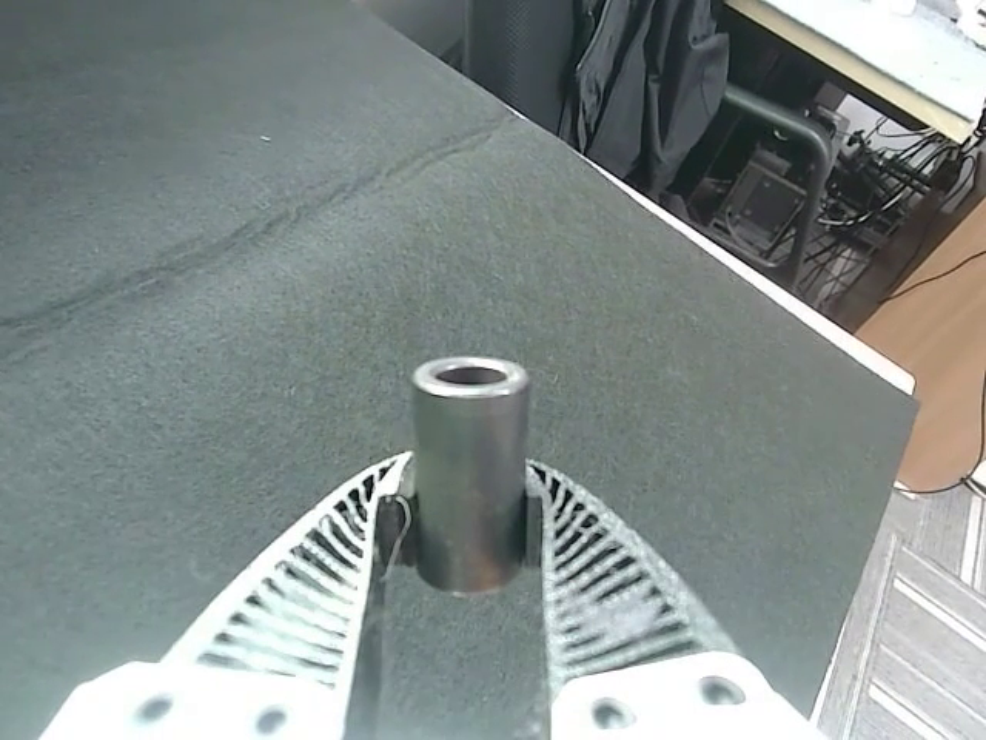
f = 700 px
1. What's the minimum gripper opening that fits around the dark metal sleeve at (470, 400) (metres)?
0.019m
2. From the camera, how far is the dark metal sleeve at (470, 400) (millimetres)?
113mm
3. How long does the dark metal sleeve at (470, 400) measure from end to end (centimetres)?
4.1cm
